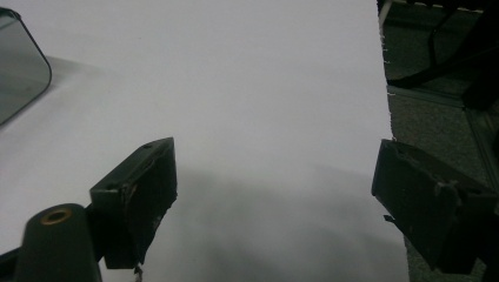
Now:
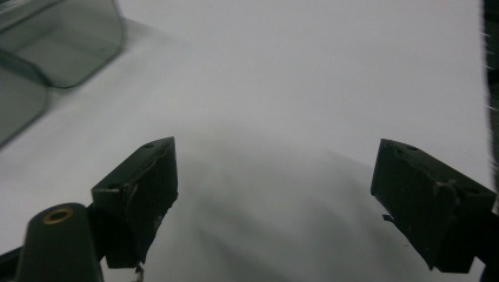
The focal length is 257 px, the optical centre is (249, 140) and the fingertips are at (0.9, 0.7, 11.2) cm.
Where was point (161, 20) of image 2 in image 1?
[90, 56]
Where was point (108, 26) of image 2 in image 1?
[34, 66]
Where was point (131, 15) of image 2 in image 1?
[56, 54]
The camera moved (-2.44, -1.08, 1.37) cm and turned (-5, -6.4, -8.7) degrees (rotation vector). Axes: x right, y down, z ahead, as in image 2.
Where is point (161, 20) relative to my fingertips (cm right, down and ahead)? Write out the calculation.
Match in image 1: (90, 56)
Lens distortion: small
Corrected for the turn = (90, 56) rotated by (5, 6.4, 8.7) degrees = (138, 15)
Shift in x = 138 − 161 = -23 px
Pixels from centre = 138 − 249 = -111 px
Depth = (focal length × move right − pixels from centre × move ahead) ÷ shift = (257 × (-2.44) − (-111) × 1.37) ÷ (-23) = (-627.08 − (-152.07)) ÷ (-23) = -475.01 ÷ (-23) = 20.7 cm
Right of the camera = (x − centre x) × depth ÷ focal length = (161 − 249) × 20.7 ÷ 257 = -7.1 cm
Down from the camera = (y − centre y) × depth ÷ focal length = (20 − 140) × 20.7 ÷ 257 = -9.7 cm
From the fingertips = (right, down, depth) − fingertips = (-7.1, -9.7, 20.7) − (0.9, 0.7, 11.2) = (-8.0, -10.4, 9.5) cm
Would closing now pinch that exact spot? no
